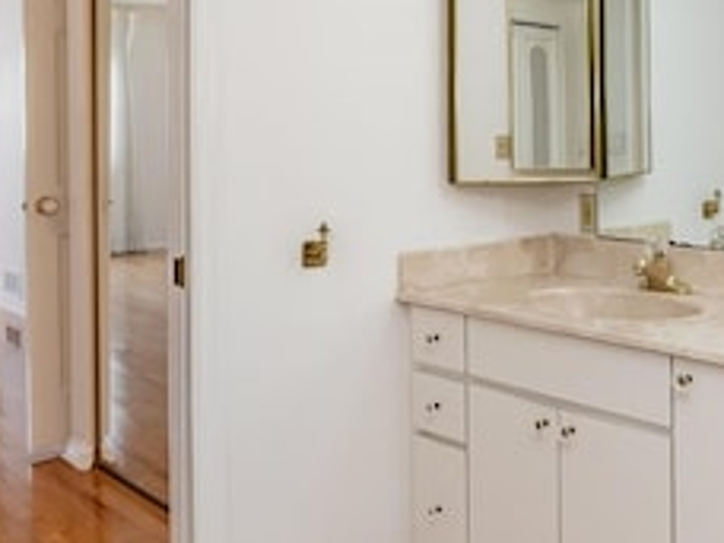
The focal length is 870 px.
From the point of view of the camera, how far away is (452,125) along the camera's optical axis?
2552mm

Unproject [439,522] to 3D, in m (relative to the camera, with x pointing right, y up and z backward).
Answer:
(0.24, -0.67, -2.53)

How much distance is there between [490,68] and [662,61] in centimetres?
52

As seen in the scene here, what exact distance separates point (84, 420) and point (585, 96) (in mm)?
2494

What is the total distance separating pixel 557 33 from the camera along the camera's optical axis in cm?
255

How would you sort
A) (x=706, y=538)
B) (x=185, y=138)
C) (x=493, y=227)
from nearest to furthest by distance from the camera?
(x=706, y=538) → (x=185, y=138) → (x=493, y=227)

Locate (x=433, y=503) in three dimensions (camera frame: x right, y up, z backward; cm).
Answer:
(22, -63, -256)

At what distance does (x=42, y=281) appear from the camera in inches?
157

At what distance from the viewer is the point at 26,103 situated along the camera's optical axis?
13.0 ft

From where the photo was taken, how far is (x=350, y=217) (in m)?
2.45

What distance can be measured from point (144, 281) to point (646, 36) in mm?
2693

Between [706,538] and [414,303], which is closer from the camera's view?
[706,538]

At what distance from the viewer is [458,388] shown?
2.41m

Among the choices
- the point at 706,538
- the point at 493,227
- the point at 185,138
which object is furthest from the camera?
the point at 493,227

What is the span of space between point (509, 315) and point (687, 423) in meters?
0.56

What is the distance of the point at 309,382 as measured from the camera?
243cm

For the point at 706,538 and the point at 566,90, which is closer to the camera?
the point at 706,538

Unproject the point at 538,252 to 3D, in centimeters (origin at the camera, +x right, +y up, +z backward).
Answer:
(57, 6, -279)

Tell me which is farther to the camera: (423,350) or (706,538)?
(423,350)

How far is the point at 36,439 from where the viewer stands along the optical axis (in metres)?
4.10

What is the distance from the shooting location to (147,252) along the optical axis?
4291 mm

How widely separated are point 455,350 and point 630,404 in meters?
0.62

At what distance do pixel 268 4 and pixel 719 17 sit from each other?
4.02 feet
